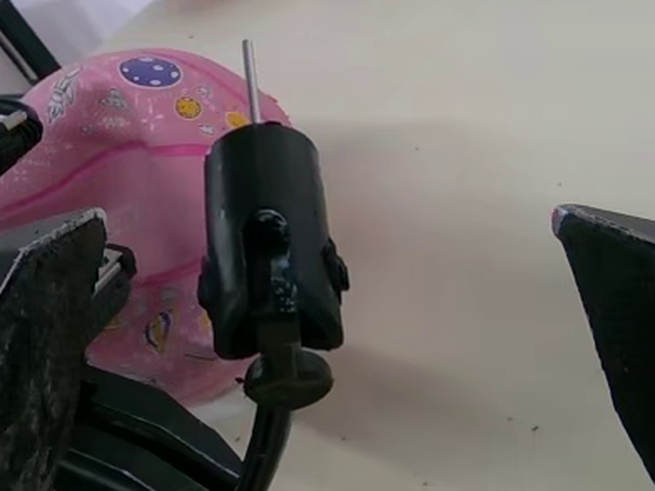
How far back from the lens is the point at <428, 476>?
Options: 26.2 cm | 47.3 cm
26.2 cm
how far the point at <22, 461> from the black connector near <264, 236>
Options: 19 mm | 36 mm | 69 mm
69 mm
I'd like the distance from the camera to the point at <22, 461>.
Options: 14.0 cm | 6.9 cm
6.9 cm
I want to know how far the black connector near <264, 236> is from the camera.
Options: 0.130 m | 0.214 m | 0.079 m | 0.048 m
0.130 m
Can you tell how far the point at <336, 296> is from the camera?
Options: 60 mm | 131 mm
131 mm
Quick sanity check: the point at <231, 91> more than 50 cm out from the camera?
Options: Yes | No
No
